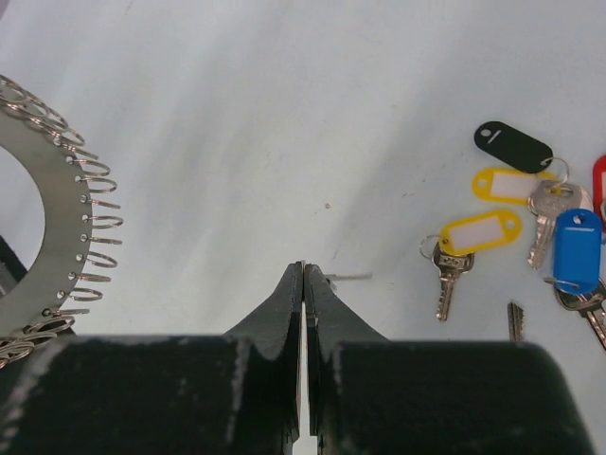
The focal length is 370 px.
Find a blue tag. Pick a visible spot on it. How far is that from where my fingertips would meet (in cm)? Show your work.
Where the fingertips would meet: pixel (304, 271), depth ≈ 14.9 cm
Blue tag: pixel (578, 250), depth ≈ 20.5 cm
Forward = object depth − fingertip depth = 20.5 − 14.9 = 5.6 cm
Right of the fingertips ≈ 15.3 cm
Down from the fingertips ≈ -0.5 cm
Distance = √(forward² + right² + down²) = √(5.6² + 15.3² + (-0.5)²) = 16.3 cm
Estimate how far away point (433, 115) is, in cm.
25.7
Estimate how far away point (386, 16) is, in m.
0.282
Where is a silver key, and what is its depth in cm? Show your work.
Pixel: (451, 265)
Opposite edges: (436, 313), (453, 256)
Apparent span = √((453 − 436)² + (313 − 256)²) = 59 px
Real span ≈ 3.8 cm
Depth = focal length × real span ÷ apparent span = 370 × 3.8 ÷ 59 = 23.8 cm
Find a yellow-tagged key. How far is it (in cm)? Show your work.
Pixel: (490, 229)
Opposite edges: (475, 216), (484, 248)
Apparent span = √((484 − 475)² + (248 − 216)²) = 33 px
Real span ≈ 2.1 cm
Depth = focal length × real span ÷ apparent span = 370 × 2.1 ÷ 33 = 23.5 cm
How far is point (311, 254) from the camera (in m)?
0.279
